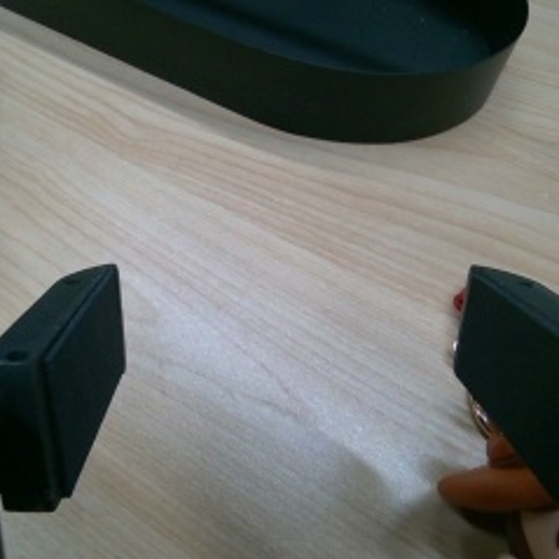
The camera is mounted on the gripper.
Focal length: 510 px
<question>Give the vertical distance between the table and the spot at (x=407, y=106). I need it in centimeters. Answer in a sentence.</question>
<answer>It's 1.7 centimetres up.</answer>
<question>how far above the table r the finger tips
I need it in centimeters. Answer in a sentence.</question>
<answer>The tips are 2.9 centimetres up.</answer>
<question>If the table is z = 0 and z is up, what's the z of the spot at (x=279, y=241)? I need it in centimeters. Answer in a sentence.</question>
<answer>It's 0.0 centimetres up.</answer>
